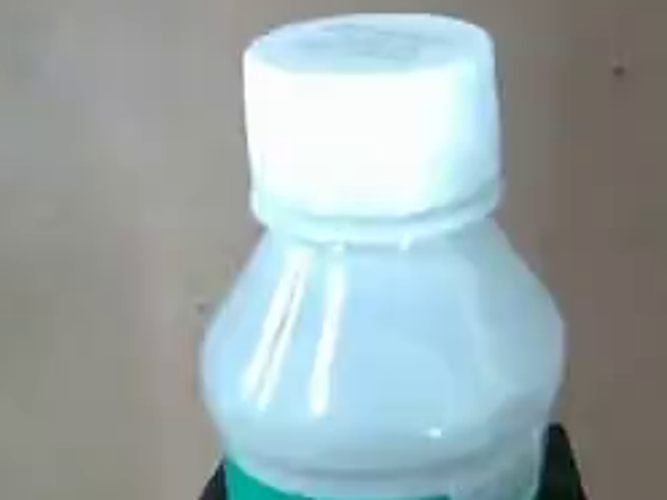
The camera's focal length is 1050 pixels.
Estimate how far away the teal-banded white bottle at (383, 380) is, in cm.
11.8
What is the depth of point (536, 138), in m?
0.31
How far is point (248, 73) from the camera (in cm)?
11.3
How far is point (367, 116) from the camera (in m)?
0.11
